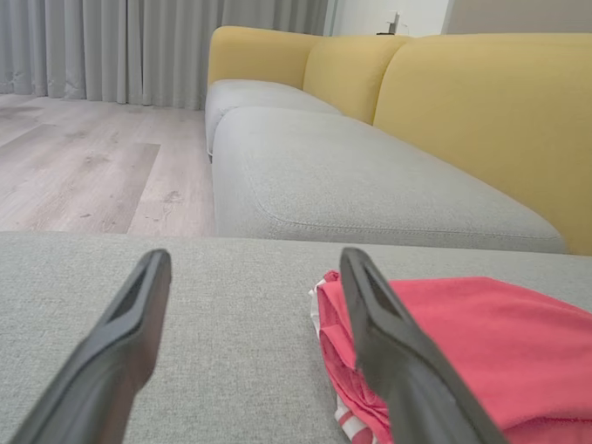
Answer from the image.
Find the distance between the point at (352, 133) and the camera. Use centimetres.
Close to 126.7 cm.

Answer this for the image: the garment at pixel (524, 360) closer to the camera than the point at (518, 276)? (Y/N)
Y.

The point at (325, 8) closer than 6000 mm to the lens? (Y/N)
Y.

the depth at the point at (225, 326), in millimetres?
I'd say 296 mm.

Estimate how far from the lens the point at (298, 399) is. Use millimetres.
244 mm, roughly.

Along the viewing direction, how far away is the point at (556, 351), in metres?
Close to 0.259 m.

